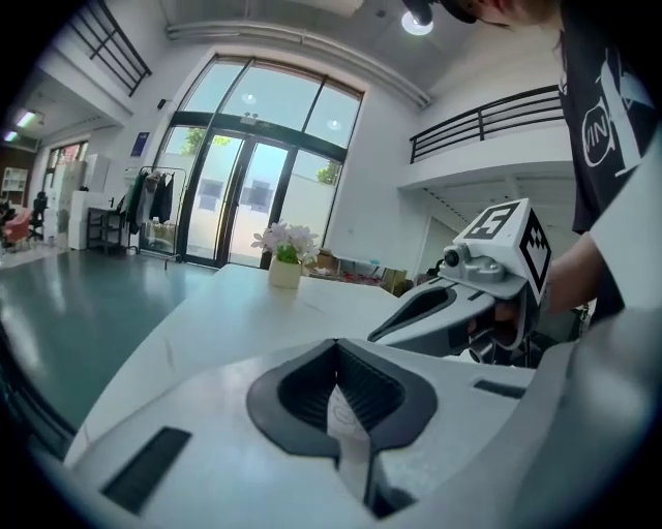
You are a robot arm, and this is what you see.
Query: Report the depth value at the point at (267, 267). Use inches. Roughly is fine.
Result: around 106 in
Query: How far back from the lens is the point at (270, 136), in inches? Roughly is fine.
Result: around 87 in
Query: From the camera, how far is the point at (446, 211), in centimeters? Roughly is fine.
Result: around 349 cm
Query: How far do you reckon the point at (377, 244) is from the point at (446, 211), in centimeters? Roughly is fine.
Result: around 237 cm
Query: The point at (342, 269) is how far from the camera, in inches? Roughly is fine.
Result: around 100 in
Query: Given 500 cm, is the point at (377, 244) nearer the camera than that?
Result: yes
